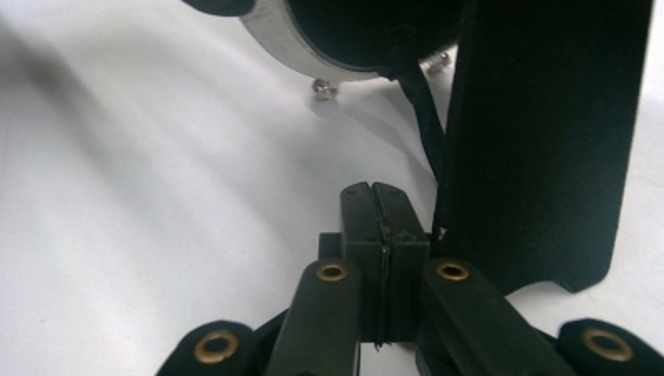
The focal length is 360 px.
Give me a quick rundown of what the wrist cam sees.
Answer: A black gripper with brass-coloured rings at its joints reaches in from the bottom over a white surface. At the top is part of a round object with a dark interior and a silvery rim, with small shiny metal fittings and a dark cable-like strip by it. A large flat black panel takes up the right side.
What's the length of the vector from the spot at <134, 293> to the spot at <431, 174>, in inches?
Answer: 4.5 inches.
So how far is the spot at <286, 188> from the point at <538, 132>, in inches?
Answer: 3.5 inches.
Would you say the spot at <431, 174> sits under 10 inches away from the camera?
Answer: Yes.
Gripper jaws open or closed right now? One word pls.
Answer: Closed
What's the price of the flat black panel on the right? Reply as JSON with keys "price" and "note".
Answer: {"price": null, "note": "can't tell the price from the photo"}
What is the distance between the camera and the point at <538, 132>, in inches?
Answer: 3.3 inches.
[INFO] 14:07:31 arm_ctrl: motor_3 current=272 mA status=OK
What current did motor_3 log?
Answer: Motor_3 logged 272 mA.
